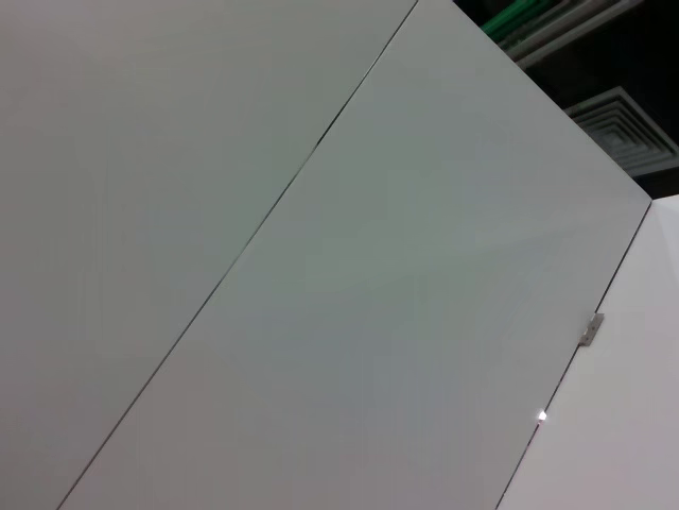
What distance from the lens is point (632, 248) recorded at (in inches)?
32.26

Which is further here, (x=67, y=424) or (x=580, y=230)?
(x=580, y=230)

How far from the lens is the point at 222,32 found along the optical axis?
626 mm

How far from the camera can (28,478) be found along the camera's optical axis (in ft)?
1.69

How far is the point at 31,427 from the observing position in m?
0.52

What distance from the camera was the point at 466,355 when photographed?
70.3 centimetres

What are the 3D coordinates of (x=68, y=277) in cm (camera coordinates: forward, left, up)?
(54.0, 23.2, -1.7)

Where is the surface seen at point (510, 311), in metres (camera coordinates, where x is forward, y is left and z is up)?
(0.735, -0.187, -0.062)

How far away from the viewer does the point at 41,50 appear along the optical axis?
552mm

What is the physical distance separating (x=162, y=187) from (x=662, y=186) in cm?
268.9

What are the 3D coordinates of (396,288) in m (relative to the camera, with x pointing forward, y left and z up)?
(0.673, -0.052, -0.033)

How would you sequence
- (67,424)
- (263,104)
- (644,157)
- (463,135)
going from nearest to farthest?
(67,424) → (263,104) → (463,135) → (644,157)

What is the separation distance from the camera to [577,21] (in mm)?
2244

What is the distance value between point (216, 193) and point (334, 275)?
14.1 cm

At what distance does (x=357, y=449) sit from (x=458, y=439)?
0.12 meters

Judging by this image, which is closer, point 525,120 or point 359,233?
point 359,233

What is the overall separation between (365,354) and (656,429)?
282mm

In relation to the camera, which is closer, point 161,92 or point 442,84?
point 161,92

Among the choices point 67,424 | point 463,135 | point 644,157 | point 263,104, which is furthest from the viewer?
point 644,157

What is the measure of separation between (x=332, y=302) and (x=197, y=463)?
0.634 ft

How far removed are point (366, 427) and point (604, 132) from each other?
99.29 inches

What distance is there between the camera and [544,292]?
0.76m

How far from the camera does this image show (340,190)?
65.8 cm
